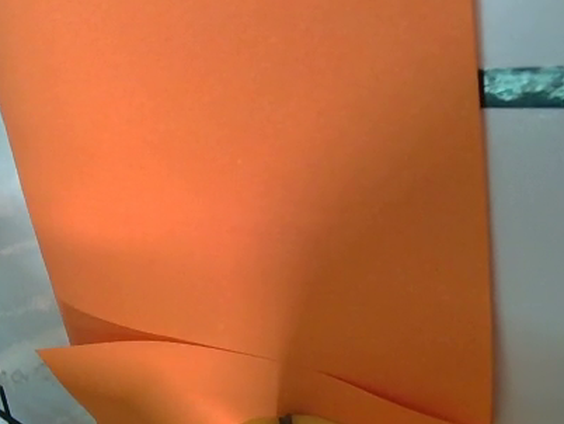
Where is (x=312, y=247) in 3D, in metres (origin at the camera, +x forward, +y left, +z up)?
(0.078, -0.004, -0.005)

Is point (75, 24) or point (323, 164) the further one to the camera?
point (75, 24)

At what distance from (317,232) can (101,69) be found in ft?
0.154

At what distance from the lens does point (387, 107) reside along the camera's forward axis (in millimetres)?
65

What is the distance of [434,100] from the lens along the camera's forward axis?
0.062 meters

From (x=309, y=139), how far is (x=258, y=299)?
2.8 centimetres

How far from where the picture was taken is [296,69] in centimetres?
7.1

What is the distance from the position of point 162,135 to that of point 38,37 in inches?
1.30

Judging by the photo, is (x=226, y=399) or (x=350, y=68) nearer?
(x=350, y=68)

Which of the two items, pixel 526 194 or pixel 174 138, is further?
pixel 174 138

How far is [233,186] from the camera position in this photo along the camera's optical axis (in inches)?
3.29

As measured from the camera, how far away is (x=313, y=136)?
72 millimetres

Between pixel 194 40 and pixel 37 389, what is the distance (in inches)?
4.73

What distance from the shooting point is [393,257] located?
71 millimetres

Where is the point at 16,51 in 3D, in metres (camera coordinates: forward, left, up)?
(0.106, 0.051, 0.031)

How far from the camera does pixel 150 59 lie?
0.281ft

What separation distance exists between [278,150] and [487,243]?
30 mm

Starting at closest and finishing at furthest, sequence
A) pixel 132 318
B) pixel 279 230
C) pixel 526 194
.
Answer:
pixel 526 194, pixel 279 230, pixel 132 318

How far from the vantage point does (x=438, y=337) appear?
0.070 m

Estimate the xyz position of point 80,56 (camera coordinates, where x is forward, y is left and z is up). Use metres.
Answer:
(0.096, 0.034, 0.026)

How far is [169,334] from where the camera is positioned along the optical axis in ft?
0.342

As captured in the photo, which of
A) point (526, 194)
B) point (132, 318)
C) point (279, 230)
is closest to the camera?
point (526, 194)
